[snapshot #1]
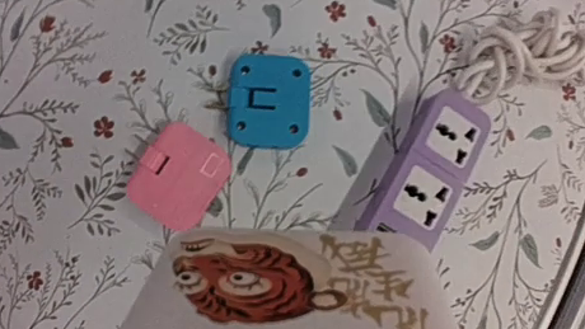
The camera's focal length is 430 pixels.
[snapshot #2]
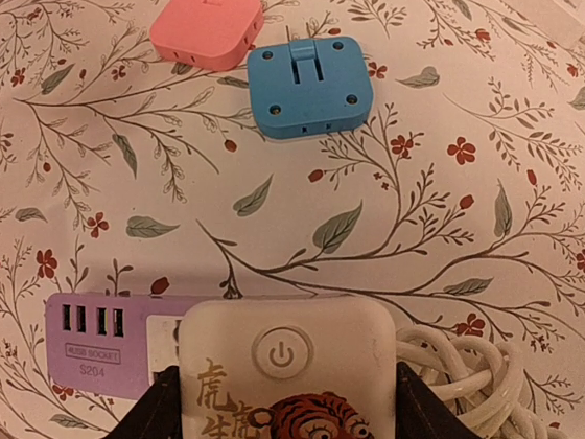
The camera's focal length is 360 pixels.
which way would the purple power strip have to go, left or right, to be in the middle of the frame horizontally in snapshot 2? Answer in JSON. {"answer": "right"}
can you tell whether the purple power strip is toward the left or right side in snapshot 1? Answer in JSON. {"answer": "right"}
